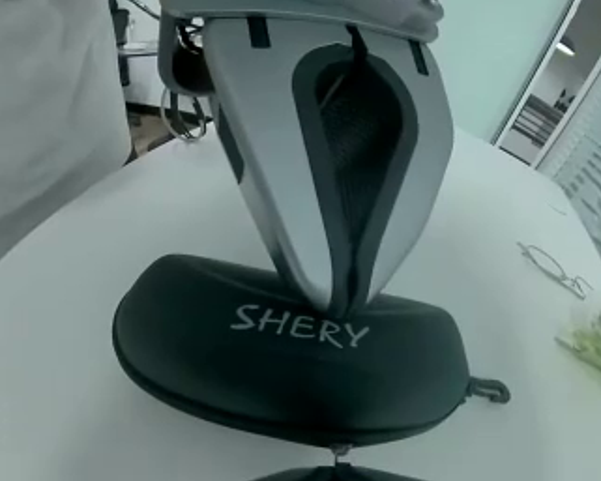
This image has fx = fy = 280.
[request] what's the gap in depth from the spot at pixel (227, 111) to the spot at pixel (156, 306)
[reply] I'd say 3.1 centimeters.
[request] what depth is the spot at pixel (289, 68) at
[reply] About 9.1 centimeters from the camera.
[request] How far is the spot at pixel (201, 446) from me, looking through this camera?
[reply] 10.3 centimeters, roughly.
